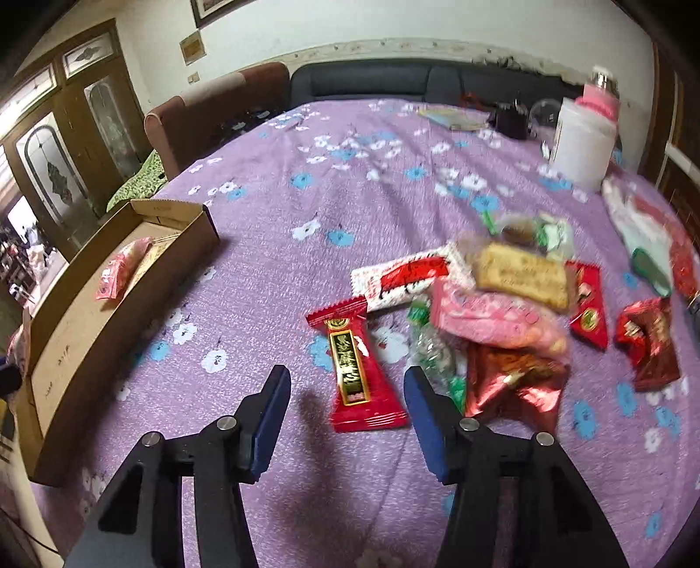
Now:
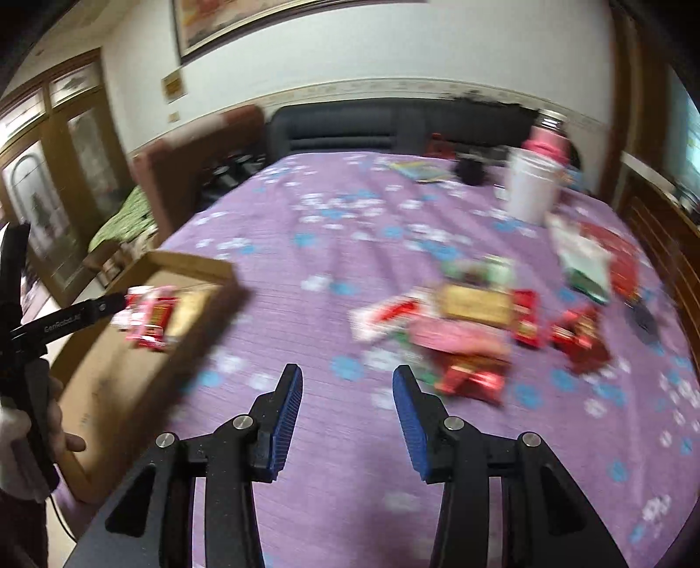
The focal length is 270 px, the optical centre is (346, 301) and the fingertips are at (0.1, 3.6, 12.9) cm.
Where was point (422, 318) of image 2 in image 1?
[448, 286]
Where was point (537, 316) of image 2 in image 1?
[601, 301]
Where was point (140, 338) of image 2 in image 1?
[107, 297]
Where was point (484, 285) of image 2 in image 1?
[533, 248]
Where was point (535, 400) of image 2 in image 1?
[591, 425]
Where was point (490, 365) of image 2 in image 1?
[541, 371]
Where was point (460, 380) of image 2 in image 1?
[499, 394]
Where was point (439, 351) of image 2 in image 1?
[470, 340]
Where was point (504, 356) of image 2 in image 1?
[559, 356]
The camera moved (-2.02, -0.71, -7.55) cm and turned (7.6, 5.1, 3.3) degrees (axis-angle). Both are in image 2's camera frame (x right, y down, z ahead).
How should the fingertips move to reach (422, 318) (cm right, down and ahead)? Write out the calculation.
Match in image 1: (448, 286)
Lens distortion: small
With the camera's turn undone = (448, 286) rotated by (-7.6, -5.1, -3.3) degrees = (421, 317)
Disparity in x = 421 - 422 = -1 px, too small to triangulate
Depth by eye: about 22.0 cm
Right of the camera: about 6.4 cm
Down from the camera: about 1.4 cm
From the fingertips = (right, down, depth) - fingertips = (6.4, 1.4, 22.0) - (0.1, 3.6, 12.9) = (6.3, -2.2, 9.1) cm
Would closing now pinch that exact spot? no
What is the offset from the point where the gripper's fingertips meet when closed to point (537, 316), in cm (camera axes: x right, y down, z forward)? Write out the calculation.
Match in image 1: (601, 301)
Lens distortion: too large to triangulate
Depth by eye: about 21.0 cm
Right of the camera: about 18.2 cm
Down from the camera: about 1.4 cm
From the fingertips = (right, down, depth) - fingertips = (18.2, 1.4, 21.0) - (0.1, 3.6, 12.9) = (18.1, -2.2, 8.1) cm
Would closing now pinch that exact spot? no
